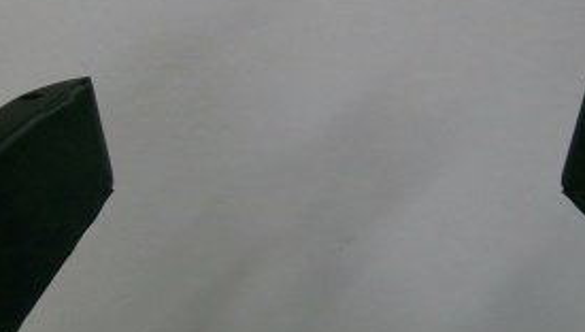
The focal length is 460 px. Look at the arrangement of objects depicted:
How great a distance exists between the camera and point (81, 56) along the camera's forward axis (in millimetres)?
196

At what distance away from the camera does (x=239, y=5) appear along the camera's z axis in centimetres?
20.7

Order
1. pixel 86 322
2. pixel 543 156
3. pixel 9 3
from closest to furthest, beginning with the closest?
pixel 86 322
pixel 543 156
pixel 9 3

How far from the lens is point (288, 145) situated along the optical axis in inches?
7.23

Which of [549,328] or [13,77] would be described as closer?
[549,328]

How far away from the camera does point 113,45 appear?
0.198 meters

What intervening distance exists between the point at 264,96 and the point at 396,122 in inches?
2.18

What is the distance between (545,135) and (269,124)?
0.115m

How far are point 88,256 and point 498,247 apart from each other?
149mm

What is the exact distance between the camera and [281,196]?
17.7 cm

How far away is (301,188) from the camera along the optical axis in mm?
178

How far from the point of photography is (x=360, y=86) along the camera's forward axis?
0.193m

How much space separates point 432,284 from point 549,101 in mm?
96

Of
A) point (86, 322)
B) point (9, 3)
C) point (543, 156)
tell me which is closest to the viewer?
point (86, 322)

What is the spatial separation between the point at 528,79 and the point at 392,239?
0.096 m

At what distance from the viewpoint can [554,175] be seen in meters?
0.181

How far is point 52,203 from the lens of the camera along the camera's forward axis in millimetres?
74

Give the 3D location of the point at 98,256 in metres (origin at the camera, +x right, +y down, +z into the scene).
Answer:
(-0.068, 0.032, 0.168)

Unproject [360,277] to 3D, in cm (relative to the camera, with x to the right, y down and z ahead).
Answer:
(2.5, 4.0, 16.7)

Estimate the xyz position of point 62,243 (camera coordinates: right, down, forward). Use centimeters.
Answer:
(-3.7, 1.2, 7.7)

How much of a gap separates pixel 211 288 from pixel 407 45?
0.425 ft

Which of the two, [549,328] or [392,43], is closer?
[549,328]
